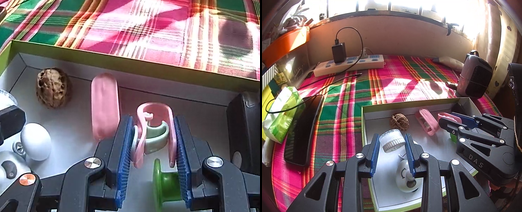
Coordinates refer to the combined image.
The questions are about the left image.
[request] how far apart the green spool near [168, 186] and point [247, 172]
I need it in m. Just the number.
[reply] 0.044
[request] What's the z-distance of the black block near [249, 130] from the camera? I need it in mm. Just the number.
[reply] 112
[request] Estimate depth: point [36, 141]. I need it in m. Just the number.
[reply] 0.130
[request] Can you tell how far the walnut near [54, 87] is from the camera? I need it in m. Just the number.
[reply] 0.145
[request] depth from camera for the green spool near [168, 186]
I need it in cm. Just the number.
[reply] 11.0
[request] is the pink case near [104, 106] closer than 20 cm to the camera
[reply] Yes.
